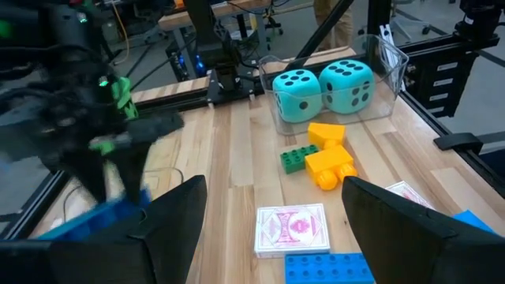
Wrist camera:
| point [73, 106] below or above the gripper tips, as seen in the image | above |
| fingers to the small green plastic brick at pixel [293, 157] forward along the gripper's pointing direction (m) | 0.299 |
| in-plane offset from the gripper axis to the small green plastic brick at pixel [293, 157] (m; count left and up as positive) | [-0.055, -0.111] |
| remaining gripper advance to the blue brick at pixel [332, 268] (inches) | 5.0 |
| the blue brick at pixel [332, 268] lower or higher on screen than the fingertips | lower |
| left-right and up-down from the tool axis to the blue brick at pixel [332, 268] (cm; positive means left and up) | [-7.9, -17.6] |
